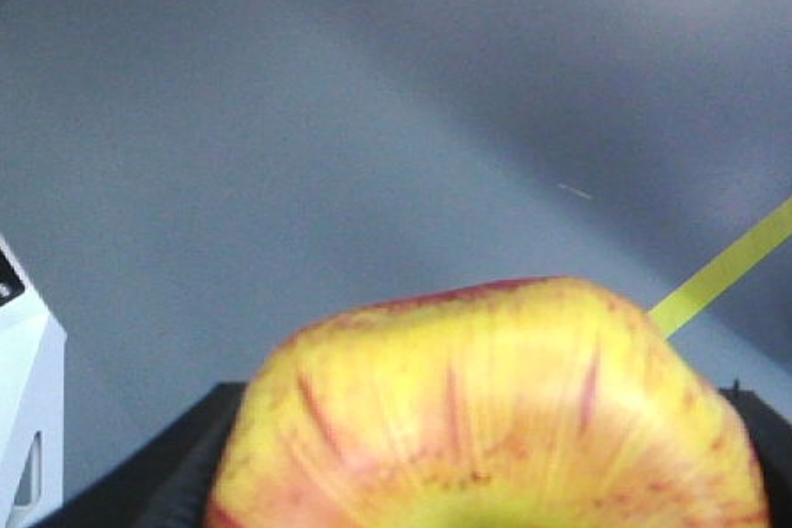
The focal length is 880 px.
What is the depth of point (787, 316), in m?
1.378
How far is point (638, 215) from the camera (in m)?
1.552
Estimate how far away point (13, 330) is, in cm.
53.0
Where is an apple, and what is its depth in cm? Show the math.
Position in the image: (481, 484)
Edges: (215, 481), (760, 481)
Span in pixels = 760 - 215 = 545 px
Physical span ~ 5.6 cm
Distance = focal length * physical span / span in pixels = 880 * 5.6 / 545 = 9.0 cm
